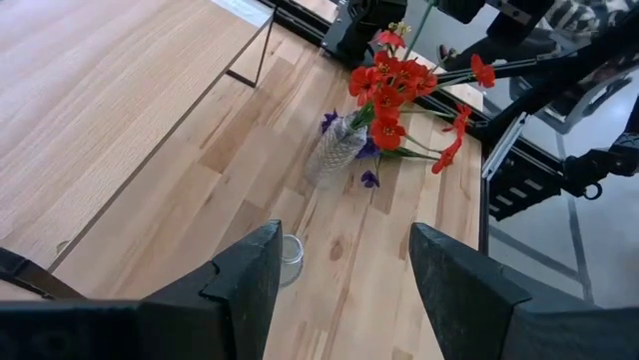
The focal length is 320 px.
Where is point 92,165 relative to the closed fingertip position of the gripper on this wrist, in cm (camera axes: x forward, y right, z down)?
(14.9, -19.6, -3.3)

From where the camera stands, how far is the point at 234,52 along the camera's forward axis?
37.7cm

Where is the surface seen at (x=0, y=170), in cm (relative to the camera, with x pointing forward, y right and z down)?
(23.3, -23.4, -0.9)

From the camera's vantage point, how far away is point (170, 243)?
0.393 m

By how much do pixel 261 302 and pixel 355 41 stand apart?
0.647 metres

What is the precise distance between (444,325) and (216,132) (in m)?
0.463

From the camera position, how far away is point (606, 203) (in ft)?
7.782

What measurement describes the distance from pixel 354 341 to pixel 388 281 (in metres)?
0.101

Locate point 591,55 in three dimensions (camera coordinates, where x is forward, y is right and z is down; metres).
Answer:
(0.531, 0.449, -0.211)

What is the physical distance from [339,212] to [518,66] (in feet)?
1.397

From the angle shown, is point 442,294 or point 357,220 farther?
point 357,220

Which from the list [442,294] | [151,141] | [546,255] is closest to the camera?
[442,294]

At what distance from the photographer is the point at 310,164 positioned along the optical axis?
0.495 m

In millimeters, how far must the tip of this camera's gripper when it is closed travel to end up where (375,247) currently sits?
404

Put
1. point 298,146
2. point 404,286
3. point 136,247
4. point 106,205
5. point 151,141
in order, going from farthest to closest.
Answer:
point 298,146, point 404,286, point 136,247, point 151,141, point 106,205

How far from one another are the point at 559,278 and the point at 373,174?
1860mm

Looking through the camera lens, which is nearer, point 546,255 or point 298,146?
point 298,146

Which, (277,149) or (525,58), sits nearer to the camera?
(277,149)

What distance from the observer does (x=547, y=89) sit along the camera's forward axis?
1.952ft

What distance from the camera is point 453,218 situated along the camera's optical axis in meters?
0.589

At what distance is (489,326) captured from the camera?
64 millimetres

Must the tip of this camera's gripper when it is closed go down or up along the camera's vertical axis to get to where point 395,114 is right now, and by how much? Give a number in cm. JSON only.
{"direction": "up", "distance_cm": 8.3}

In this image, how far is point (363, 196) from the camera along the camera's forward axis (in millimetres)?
537

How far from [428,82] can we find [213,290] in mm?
309

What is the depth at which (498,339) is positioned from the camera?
2.42 inches

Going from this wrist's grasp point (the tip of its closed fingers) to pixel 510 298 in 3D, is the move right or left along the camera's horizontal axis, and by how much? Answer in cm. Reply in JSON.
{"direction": "right", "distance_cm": 2.5}

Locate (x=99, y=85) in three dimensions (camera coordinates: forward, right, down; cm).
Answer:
(29.4, -20.5, -8.9)
